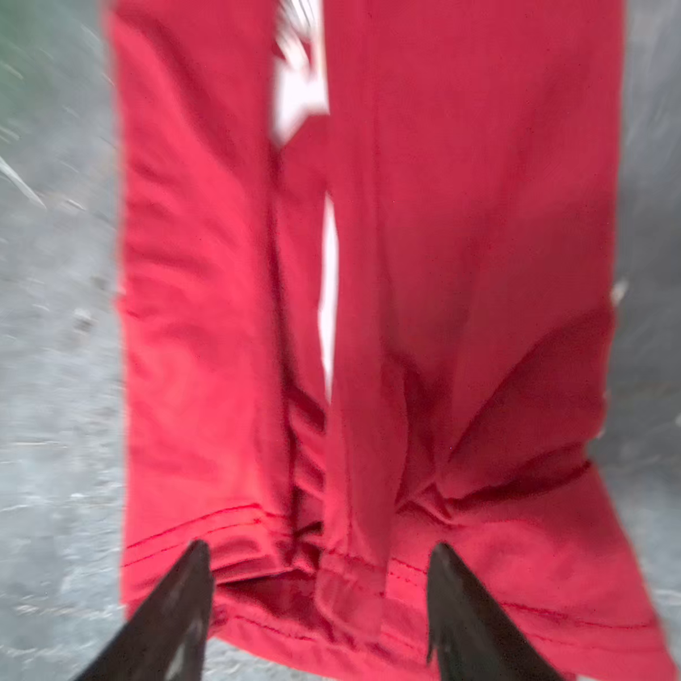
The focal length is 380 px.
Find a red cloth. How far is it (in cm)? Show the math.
Pixel: (459, 154)
Edges: (126, 345), (610, 336)
Size in the image = sqrt((610 - 126)**2 + (345 - 336)**2) = 484 px
True size ~ 20.6 cm
Distance = focal length * true size / size in the image = 380 * 20.6 / 484 = 16.2 cm
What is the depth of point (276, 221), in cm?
17.2
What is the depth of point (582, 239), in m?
0.134
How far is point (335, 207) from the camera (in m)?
0.160
